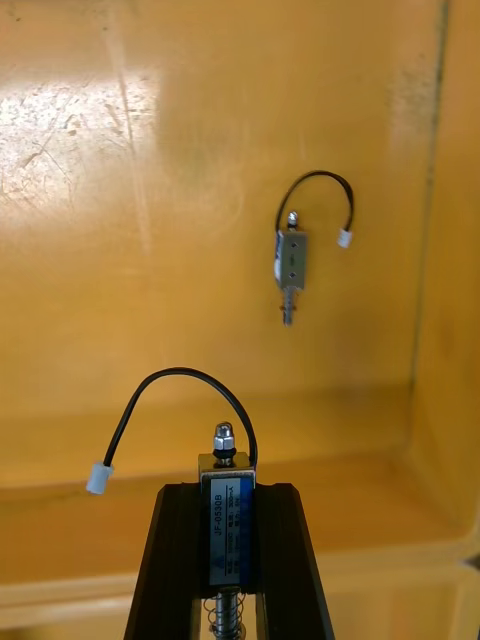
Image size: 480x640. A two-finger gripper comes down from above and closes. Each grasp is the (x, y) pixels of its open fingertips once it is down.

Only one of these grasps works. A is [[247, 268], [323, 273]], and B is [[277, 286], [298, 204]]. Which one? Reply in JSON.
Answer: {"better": "A", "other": "finger_hits_object"}

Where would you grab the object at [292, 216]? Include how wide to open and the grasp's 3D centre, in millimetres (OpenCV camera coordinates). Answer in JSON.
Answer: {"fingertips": [[253, 267], [319, 267]], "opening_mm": 36, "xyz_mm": [30, -23, 213]}

